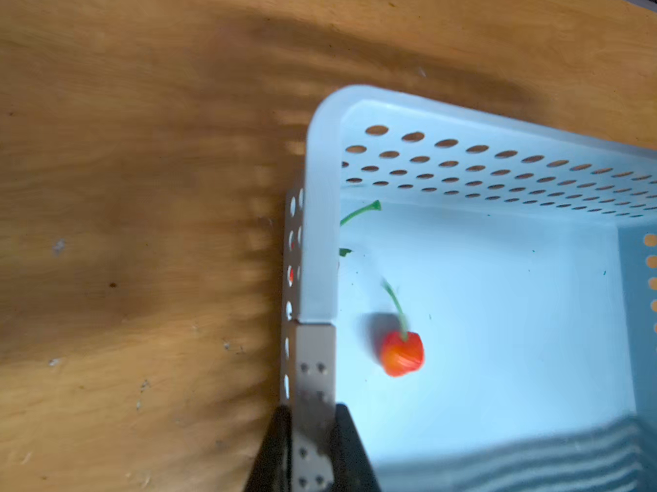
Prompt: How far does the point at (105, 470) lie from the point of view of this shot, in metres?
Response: roughly 0.126 metres

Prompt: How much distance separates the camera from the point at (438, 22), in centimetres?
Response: roughly 24.1 centimetres

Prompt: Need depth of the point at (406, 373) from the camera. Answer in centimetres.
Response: roughly 18.4 centimetres

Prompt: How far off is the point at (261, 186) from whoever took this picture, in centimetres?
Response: roughly 16.5 centimetres

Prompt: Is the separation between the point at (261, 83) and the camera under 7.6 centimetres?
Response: no

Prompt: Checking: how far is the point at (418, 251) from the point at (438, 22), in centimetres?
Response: roughly 16.3 centimetres

